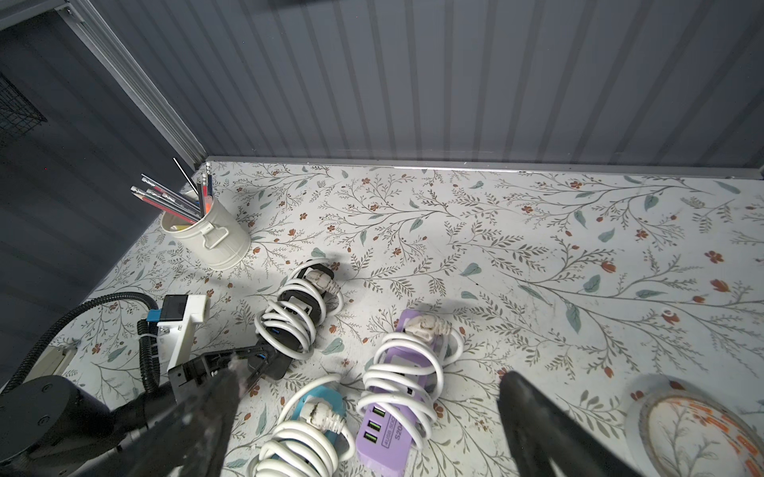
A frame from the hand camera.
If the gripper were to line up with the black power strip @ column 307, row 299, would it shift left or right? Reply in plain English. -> That's left.
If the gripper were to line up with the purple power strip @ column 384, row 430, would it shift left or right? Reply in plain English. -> That's right.
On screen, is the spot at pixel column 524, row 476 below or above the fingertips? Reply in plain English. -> In the shot, the spot at pixel column 524, row 476 is below the fingertips.
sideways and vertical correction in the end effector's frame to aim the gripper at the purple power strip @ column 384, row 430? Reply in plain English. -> The gripper should go 1.3 cm right and 18.2 cm down.
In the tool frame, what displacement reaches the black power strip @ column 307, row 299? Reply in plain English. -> The fingertips will meet the black power strip @ column 307, row 299 after a gripper-frame move of 9.0 cm left, 15.3 cm down and 23.1 cm forward.
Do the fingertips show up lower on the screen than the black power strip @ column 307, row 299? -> Yes.
